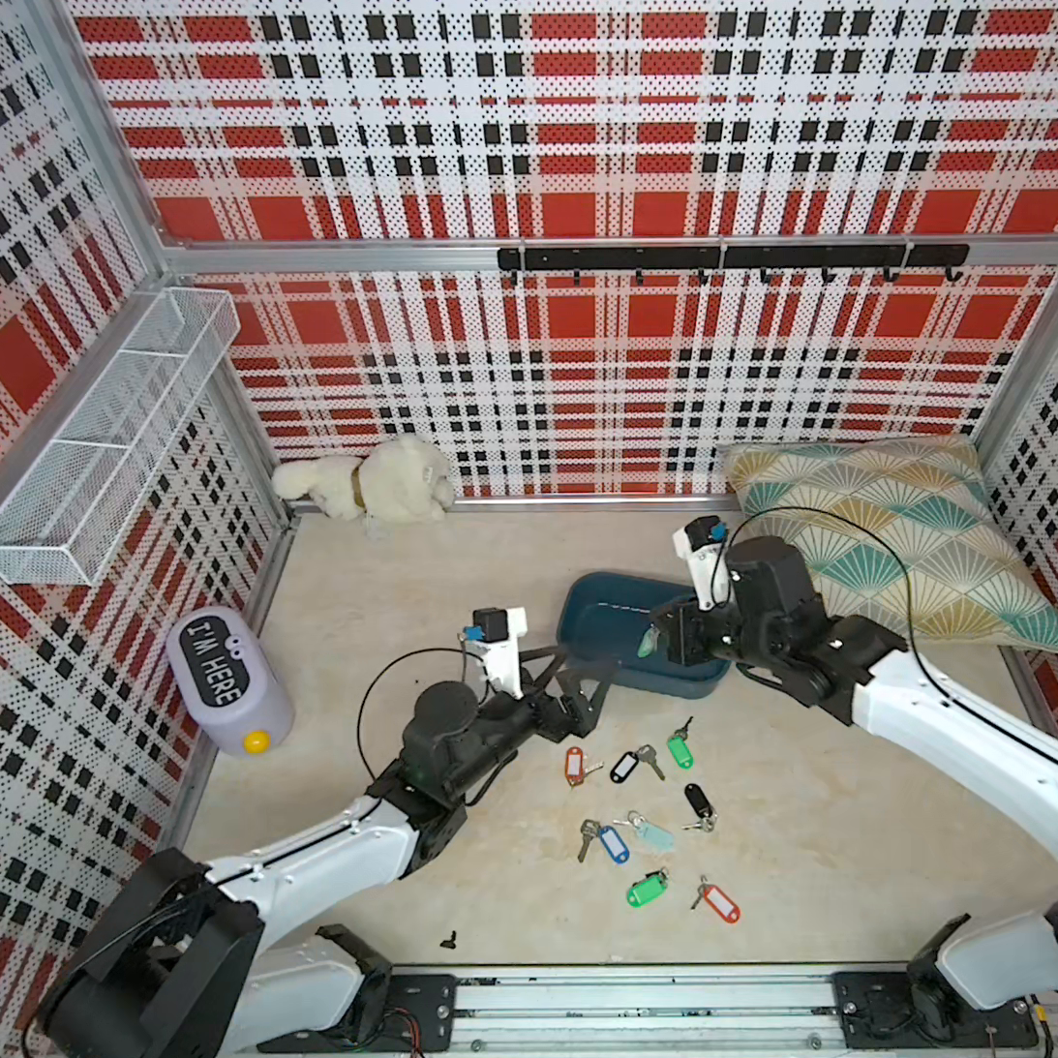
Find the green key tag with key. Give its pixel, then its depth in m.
(677, 741), 0.951 m
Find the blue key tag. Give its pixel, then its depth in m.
(617, 851), 0.861 m
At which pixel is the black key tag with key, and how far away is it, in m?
(693, 796), 0.902 m
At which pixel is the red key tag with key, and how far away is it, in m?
(716, 898), 0.820 m
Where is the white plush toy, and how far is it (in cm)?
(403, 477), 113.6 cm
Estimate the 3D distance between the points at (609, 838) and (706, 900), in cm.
13.2
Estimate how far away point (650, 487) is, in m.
1.288
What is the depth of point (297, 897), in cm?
48.8
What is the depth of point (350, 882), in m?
0.547
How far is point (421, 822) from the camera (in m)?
0.619
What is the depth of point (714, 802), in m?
0.903
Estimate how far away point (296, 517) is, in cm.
124.8
